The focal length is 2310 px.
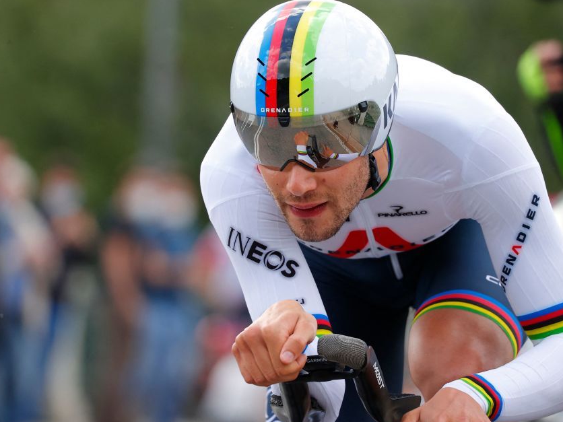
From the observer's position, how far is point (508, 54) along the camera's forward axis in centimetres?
6179

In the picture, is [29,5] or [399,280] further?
[29,5]

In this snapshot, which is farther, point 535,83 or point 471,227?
point 535,83

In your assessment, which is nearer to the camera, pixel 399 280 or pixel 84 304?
pixel 399 280

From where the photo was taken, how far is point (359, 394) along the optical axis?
6.88m

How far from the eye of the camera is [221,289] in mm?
24444

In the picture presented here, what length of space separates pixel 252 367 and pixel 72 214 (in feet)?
57.8

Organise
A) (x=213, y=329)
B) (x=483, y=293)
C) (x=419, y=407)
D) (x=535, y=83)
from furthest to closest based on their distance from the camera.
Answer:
(x=213, y=329), (x=535, y=83), (x=483, y=293), (x=419, y=407)

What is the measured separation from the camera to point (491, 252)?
7.68 m

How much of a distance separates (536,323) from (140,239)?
1501 cm

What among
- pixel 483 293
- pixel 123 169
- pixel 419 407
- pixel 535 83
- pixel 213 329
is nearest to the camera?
pixel 419 407

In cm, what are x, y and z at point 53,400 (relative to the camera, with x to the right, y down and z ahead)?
(-260, 217, 2643)

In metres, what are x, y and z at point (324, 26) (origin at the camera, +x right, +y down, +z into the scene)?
(0.13, -0.56, 7.03)

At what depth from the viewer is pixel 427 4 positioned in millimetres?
63723

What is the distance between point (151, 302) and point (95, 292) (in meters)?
0.55

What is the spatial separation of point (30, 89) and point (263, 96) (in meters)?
53.6

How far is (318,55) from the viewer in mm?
6899

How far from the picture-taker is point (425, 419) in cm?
657

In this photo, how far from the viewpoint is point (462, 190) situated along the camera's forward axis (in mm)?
7725

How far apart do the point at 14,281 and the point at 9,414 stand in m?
1.32

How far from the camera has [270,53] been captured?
22.7 feet

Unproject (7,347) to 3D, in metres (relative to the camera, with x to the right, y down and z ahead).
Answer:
(-2.30, 1.14, 19.35)

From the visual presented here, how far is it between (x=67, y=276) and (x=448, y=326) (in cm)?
1549
